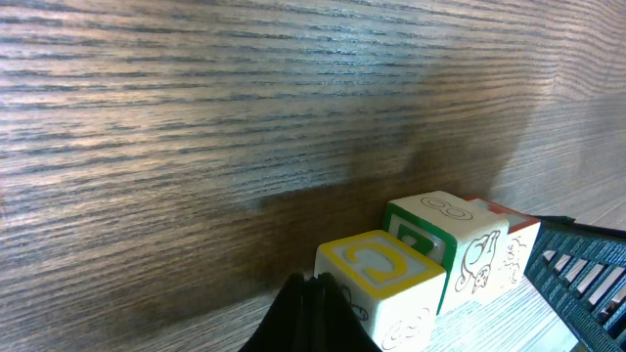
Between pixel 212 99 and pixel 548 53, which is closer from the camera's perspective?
pixel 212 99

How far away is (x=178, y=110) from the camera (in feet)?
0.23

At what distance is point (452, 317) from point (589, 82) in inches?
6.48

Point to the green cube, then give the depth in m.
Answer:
(441, 230), 0.097 m

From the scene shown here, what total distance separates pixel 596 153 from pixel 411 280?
0.822 feet

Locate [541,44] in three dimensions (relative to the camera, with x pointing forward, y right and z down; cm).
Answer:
(14.5, 10.5, -6.1)

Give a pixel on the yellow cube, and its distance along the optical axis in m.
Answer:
(380, 284), 0.083 m

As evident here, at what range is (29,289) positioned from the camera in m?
0.06

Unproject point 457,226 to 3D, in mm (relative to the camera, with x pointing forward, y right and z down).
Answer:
(100, 45, 16)

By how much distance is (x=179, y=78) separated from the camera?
0.07 m

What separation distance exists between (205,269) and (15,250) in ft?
0.13

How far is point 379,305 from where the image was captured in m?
0.08

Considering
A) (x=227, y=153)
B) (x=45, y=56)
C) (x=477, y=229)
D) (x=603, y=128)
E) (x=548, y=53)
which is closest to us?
(x=45, y=56)

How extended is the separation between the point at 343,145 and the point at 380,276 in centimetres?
4.0

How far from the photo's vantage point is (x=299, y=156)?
0.298 feet

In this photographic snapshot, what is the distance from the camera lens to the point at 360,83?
0.310 ft

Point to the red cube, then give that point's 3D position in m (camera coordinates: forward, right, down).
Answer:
[510,240], at (0.112, 0.070, 0.022)

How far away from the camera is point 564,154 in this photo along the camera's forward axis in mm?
205

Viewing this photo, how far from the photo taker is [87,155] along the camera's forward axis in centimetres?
6.2

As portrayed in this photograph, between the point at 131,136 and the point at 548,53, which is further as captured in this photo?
the point at 548,53
